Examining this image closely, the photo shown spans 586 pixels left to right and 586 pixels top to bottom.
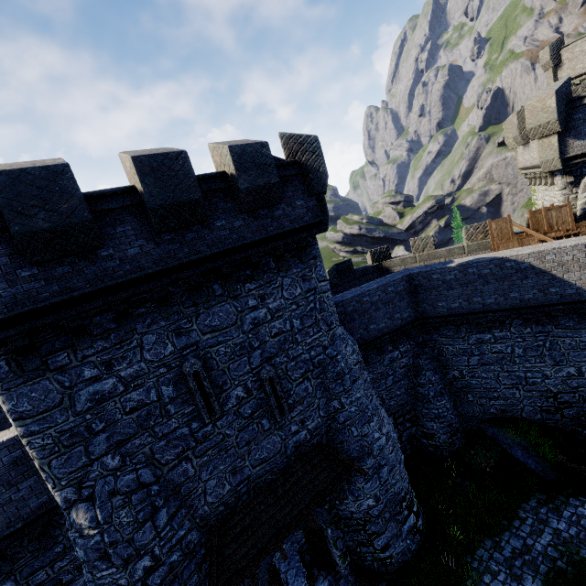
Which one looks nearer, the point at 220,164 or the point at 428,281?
the point at 220,164

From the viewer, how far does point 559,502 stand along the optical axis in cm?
1274

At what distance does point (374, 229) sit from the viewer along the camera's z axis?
70.2 metres

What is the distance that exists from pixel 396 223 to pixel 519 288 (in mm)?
65042

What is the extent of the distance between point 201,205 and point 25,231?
3657 mm

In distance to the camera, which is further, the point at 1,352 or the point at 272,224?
the point at 272,224

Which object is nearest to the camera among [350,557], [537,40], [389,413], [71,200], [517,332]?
[71,200]

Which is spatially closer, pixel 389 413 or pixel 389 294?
pixel 389 294

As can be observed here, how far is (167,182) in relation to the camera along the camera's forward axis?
719 centimetres

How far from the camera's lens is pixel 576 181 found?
49.4 ft

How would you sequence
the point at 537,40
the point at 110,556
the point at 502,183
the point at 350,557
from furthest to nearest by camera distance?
the point at 537,40, the point at 502,183, the point at 350,557, the point at 110,556

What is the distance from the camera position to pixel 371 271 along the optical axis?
19.4 metres

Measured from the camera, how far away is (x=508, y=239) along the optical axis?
1623 cm

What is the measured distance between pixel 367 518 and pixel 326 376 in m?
6.19

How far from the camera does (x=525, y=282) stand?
13.4 m

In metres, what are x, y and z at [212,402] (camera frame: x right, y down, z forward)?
(-2.43, 3.32, 8.88)

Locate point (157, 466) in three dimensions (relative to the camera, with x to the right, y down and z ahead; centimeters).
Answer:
(-377, 484, 818)

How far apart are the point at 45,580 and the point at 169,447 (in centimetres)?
673

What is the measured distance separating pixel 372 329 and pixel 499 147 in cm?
7783

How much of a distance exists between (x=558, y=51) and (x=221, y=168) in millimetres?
36399

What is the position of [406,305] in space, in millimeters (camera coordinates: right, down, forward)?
(6003, 651, 15430)

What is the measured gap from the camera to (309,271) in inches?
429

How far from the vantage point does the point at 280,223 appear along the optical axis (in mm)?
9609
